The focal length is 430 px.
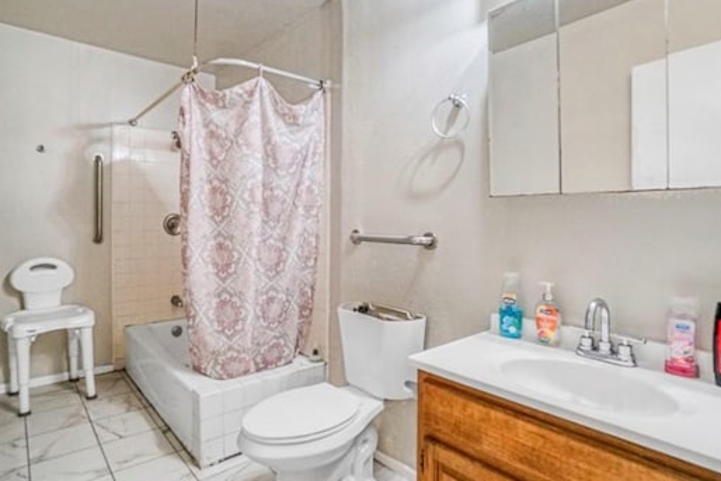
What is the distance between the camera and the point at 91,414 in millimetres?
2492

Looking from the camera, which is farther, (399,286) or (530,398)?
(399,286)

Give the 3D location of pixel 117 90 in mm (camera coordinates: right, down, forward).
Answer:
(-1832, -1130, 3087)

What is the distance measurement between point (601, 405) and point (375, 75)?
1620 mm

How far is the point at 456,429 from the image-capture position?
4.05ft

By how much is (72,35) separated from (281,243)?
7.07 ft

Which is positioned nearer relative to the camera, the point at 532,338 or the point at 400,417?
the point at 532,338

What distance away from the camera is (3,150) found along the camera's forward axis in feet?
8.78

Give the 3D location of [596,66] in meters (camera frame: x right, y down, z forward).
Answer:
(0.73, -0.54, 1.34)

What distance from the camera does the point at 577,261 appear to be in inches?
56.7

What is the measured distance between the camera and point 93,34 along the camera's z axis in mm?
2757

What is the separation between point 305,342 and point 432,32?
177cm

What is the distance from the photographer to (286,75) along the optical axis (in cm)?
217

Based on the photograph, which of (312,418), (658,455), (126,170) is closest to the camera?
(658,455)

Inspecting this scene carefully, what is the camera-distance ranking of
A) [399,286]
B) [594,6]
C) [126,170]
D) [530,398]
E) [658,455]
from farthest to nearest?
[126,170], [399,286], [594,6], [530,398], [658,455]

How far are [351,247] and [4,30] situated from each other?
8.87 ft

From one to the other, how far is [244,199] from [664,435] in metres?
1.78

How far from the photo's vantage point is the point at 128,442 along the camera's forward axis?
7.23 ft

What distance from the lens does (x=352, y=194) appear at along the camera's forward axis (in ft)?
7.32

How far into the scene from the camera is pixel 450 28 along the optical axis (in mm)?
1743

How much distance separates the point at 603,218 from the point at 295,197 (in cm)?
144

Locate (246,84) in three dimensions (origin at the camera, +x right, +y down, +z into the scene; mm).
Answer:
(-575, -782, 2091)

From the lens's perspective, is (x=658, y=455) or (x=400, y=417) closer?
(x=658, y=455)
